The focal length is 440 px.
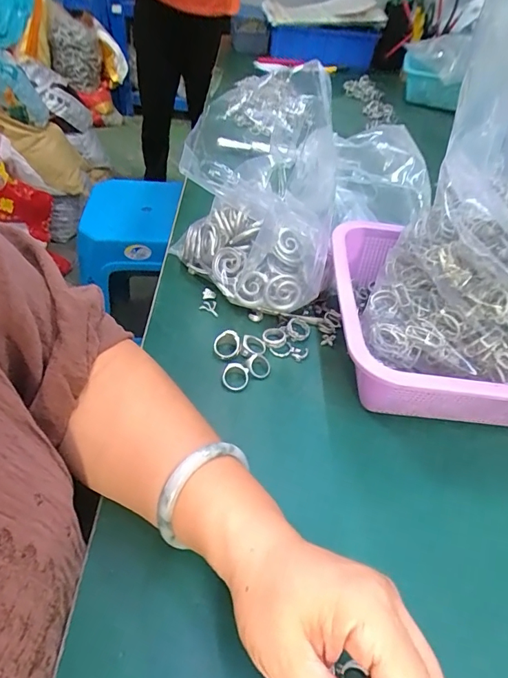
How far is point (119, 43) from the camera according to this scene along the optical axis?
219.2 cm

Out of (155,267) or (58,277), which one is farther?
(155,267)

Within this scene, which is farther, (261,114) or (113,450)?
(261,114)

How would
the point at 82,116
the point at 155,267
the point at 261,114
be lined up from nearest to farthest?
the point at 261,114
the point at 155,267
the point at 82,116

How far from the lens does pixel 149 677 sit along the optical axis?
240mm

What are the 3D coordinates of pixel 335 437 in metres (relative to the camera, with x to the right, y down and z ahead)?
(0.069, 0.083, 0.370)

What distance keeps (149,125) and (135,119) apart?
0.790m

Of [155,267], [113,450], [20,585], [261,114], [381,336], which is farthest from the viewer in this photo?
[155,267]

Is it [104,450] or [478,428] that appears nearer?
[104,450]

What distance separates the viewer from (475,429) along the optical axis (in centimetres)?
39.4

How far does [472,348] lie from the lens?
13.13 inches

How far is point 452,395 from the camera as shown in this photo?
0.319 m

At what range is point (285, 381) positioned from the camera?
0.403m

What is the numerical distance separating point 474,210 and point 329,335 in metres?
0.191

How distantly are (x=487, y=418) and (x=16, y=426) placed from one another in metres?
0.361

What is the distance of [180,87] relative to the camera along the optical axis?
1.856 metres

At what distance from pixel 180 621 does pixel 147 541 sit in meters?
0.054

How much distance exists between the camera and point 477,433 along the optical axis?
1.281ft

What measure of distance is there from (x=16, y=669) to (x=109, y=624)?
7.5 cm

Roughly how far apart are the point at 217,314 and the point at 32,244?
0.639 ft

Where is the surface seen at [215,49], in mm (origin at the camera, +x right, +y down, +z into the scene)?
(-103, -762, 1160)

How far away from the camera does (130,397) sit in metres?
0.289

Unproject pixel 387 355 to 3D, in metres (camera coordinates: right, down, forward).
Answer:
(0.112, 0.014, 0.368)
